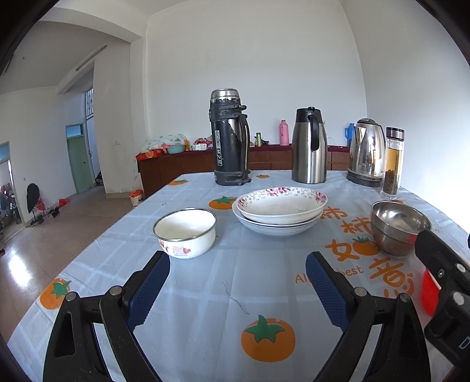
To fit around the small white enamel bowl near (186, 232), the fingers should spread 0.087 m.
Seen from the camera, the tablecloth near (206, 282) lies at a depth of 0.217 m.
